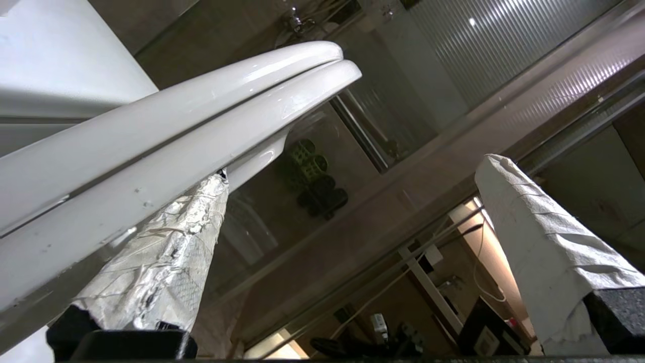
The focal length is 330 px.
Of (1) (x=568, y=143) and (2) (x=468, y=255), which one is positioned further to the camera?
(2) (x=468, y=255)

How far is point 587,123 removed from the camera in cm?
113.8

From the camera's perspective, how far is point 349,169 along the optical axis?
166.1cm

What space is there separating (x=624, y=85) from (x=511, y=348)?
3.277 feet

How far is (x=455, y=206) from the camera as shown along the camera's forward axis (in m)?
1.212

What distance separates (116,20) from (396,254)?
110.1cm

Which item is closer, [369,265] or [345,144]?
[369,265]

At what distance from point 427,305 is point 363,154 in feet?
2.462

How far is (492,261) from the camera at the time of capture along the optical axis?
1611mm

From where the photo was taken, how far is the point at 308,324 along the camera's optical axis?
4.328ft

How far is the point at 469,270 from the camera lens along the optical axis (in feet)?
5.326

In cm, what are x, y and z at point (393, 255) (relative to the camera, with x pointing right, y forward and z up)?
(27.0, 126.6, -27.2)

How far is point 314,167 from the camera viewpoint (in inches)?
64.67

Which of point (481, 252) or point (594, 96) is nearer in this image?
point (594, 96)

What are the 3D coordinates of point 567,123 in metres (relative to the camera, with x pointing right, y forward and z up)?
(0.873, 1.170, 0.219)

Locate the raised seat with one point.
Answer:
[166,152]

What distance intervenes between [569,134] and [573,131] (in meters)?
0.017

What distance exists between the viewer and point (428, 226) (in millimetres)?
1234
